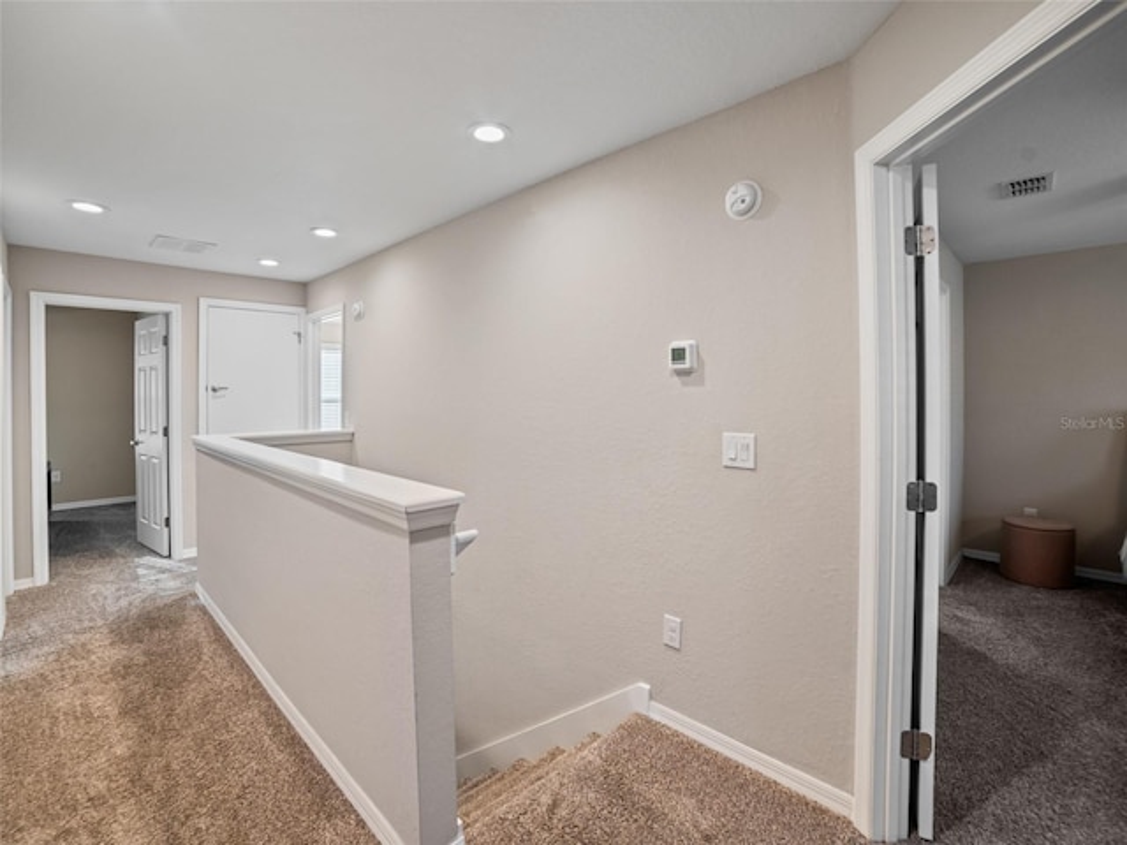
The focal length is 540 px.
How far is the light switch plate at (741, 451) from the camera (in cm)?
193.1
